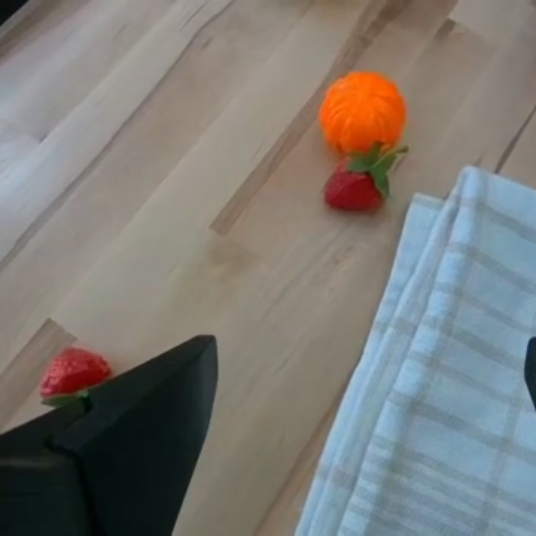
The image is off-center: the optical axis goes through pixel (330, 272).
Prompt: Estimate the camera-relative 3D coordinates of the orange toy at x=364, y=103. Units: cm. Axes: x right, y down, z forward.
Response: (2.0, -9.9, 28.0)

